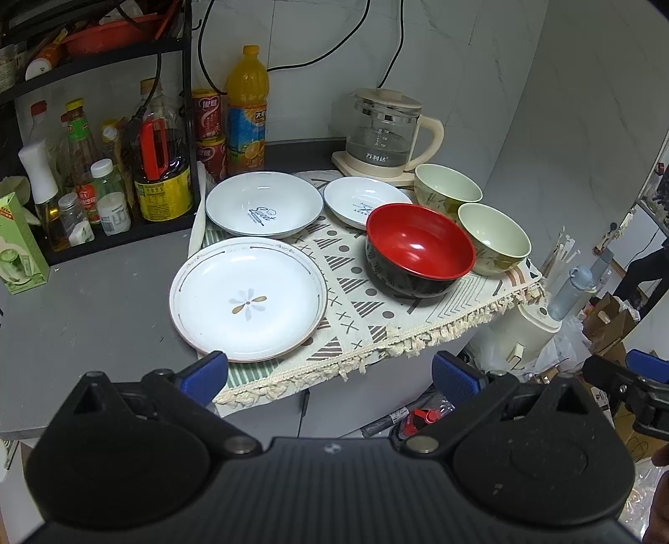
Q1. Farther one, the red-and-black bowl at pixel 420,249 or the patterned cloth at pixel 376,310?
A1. red-and-black bowl

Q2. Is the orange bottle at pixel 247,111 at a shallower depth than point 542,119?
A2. yes

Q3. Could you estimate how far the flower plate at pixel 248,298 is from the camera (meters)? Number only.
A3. 0.398

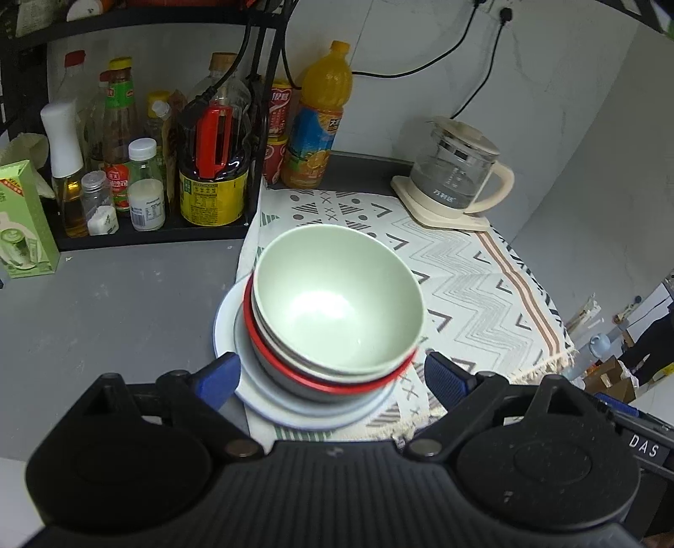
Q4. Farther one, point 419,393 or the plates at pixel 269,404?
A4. point 419,393

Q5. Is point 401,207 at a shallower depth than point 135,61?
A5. no

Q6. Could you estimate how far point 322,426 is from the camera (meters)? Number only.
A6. 0.270

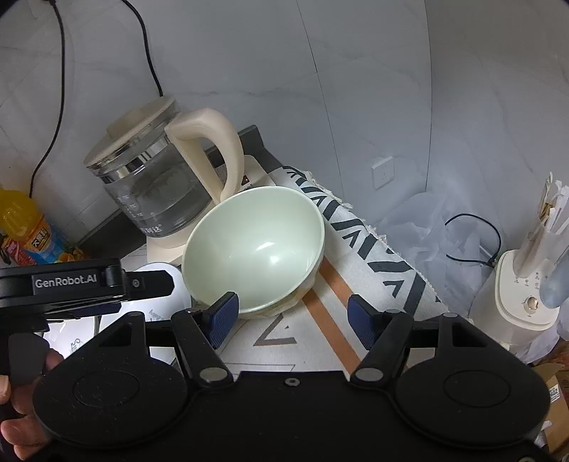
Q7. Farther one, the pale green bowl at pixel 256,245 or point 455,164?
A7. point 455,164

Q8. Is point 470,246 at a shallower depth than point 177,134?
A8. no

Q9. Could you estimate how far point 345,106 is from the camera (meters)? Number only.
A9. 0.559

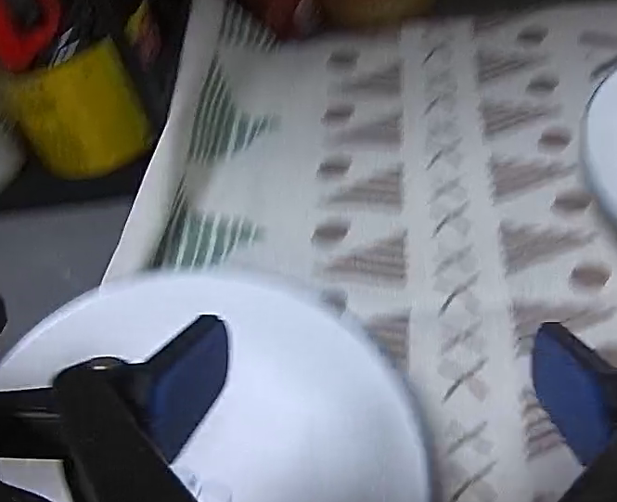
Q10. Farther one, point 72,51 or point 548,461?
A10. point 72,51

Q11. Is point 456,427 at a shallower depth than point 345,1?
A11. yes

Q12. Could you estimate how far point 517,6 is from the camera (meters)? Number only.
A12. 0.426

